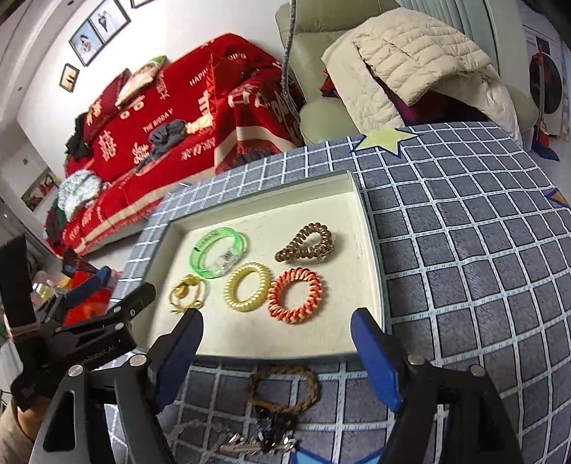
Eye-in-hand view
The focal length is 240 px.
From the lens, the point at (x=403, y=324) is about 16.9 cm away.
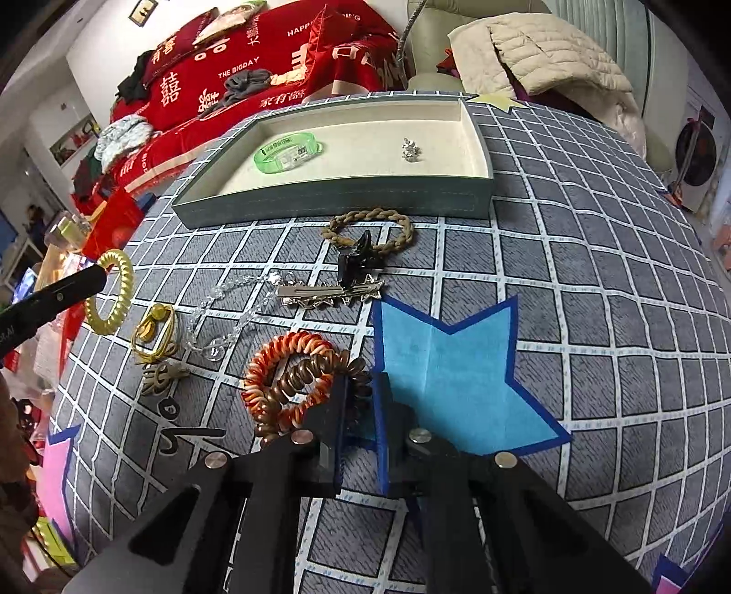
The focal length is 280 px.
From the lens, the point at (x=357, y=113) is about 30.3 cm away.
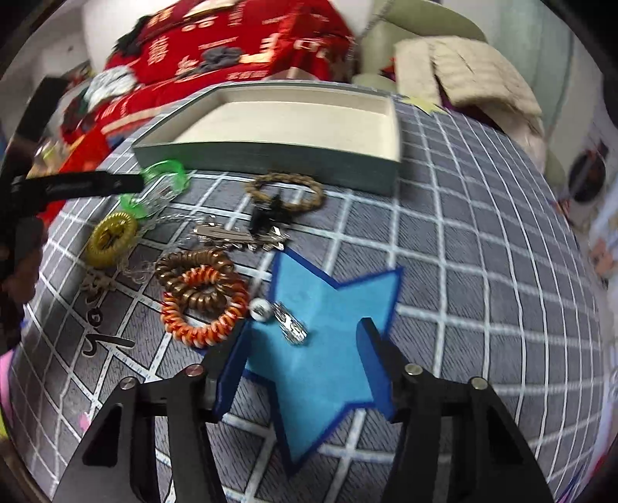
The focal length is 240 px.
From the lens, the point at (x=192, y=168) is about 23.0 cm away.
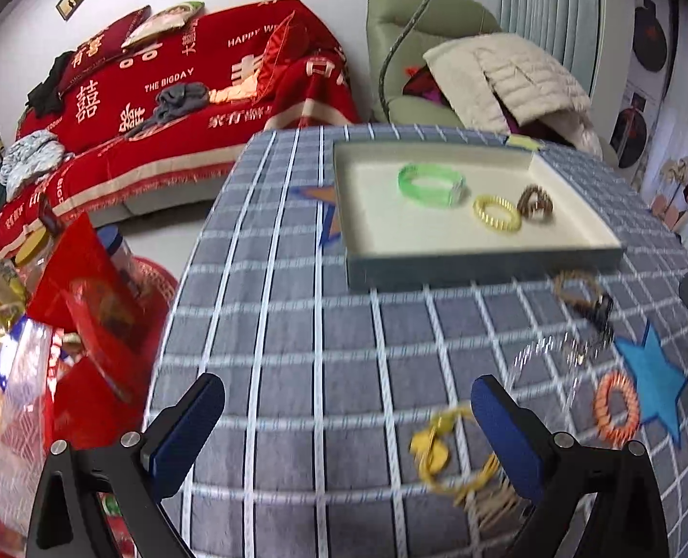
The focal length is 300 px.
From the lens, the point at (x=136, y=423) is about 23.5 cm away.
